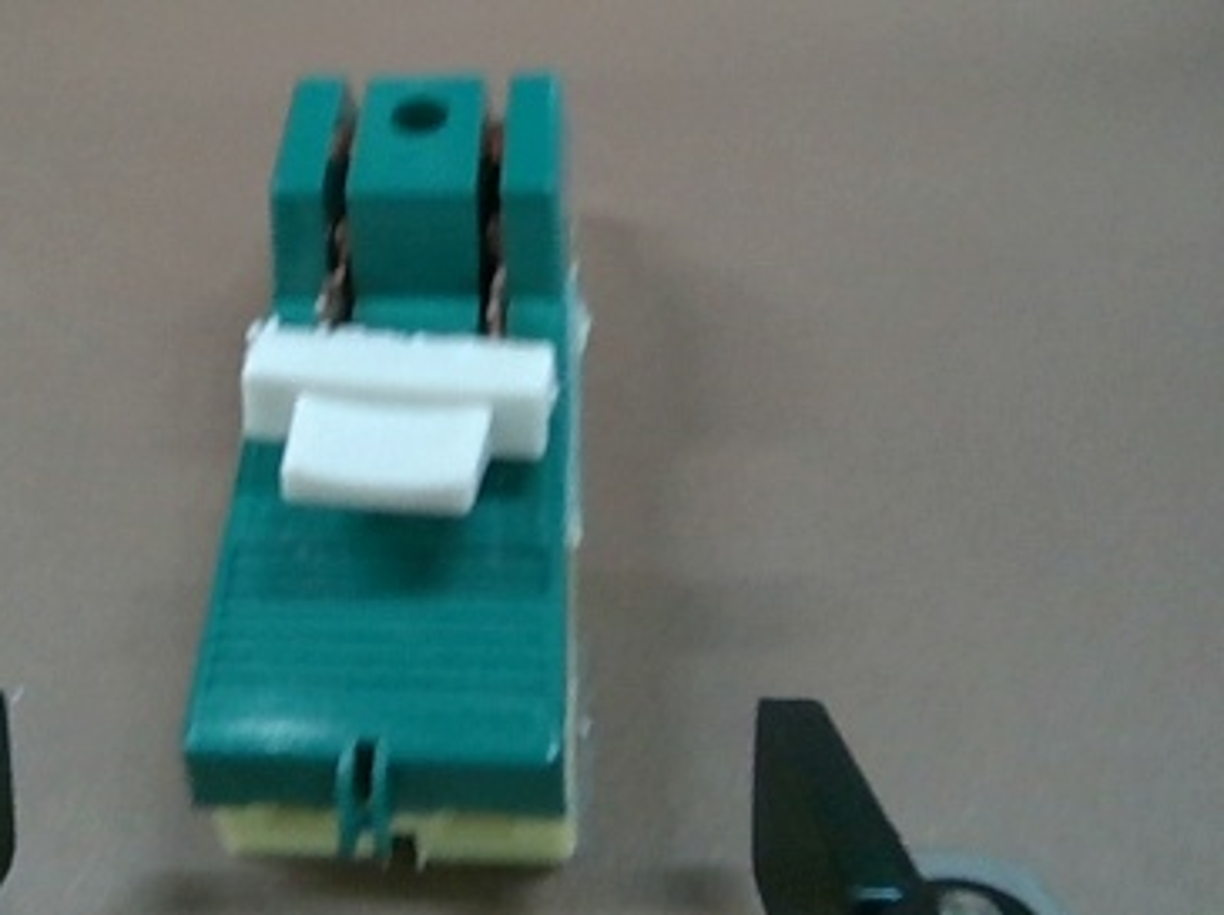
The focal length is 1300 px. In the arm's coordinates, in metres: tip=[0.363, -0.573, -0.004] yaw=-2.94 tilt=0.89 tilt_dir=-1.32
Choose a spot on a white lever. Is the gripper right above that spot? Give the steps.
White lever: pixel (397, 417)
Spot straight below the gripper: (381, 773)
Gap right in the picture ≈ 0.005 m
Gap up in the picture ≈ 0.026 m
Picture right, in the arm's axes = (cos(yaw), sin(yaw)) = (cos(-2.94), sin(-2.94)) = (-0.980, -0.200)
Picture up, in the arm's axes = (-sin(yaw), cos(yaw)) = (0.200, -0.980)
Move = gap right · picture right + gap up · picture up = 0.005 · (-0.980, -0.200) + 0.026 · (0.200, -0.980) = (0.000, -0.026) m
New position = tip + move = (0.363, -0.573) + (0.000, -0.026) = (0.363, -0.599) m
Distance to move = √(0.000² + (-0.026)²) = 0.026 m
Lined up (within 0.02 m)? 0.026 ≥ 0.02, so no
